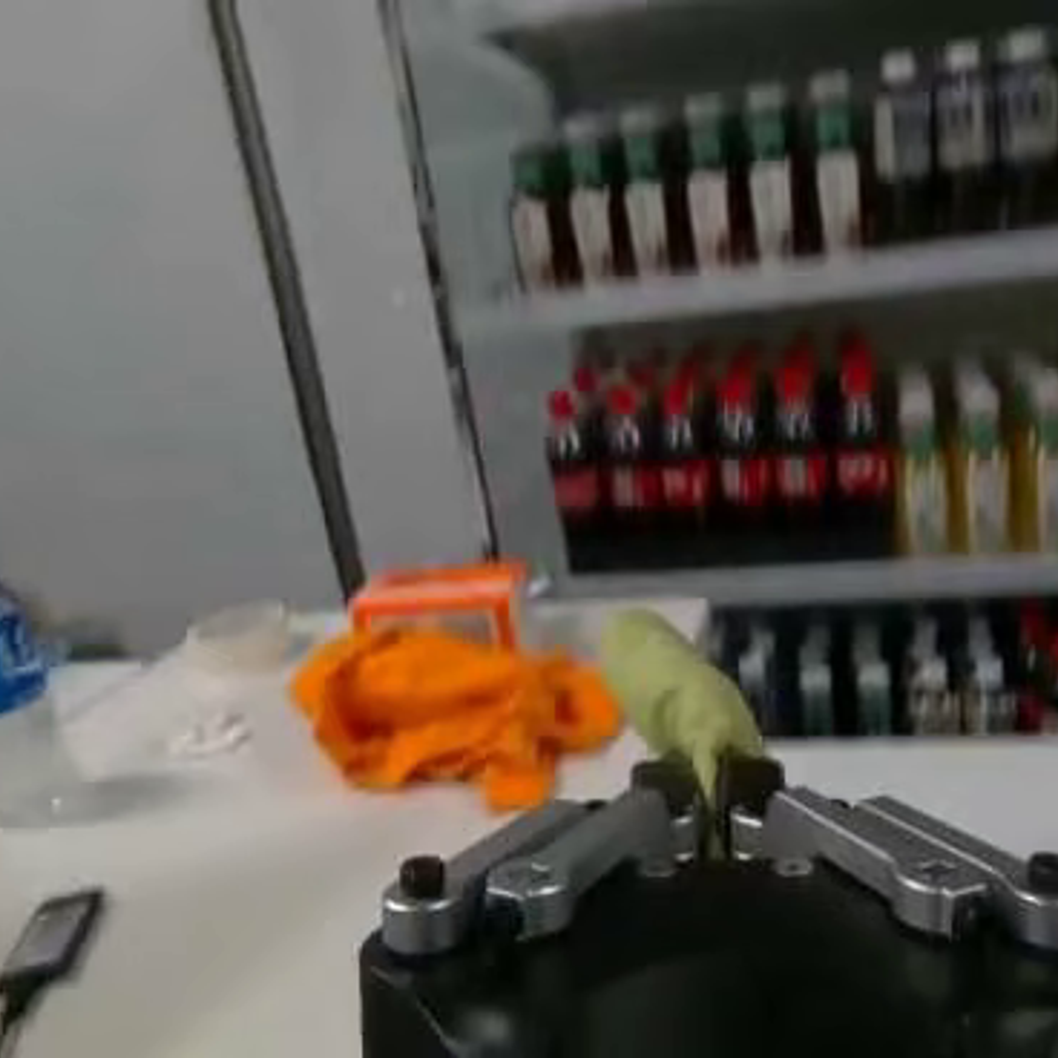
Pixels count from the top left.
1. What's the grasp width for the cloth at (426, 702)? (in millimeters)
About 109 millimeters
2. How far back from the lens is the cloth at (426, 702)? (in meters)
About 0.73 meters
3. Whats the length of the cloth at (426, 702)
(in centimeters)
About 25 centimeters
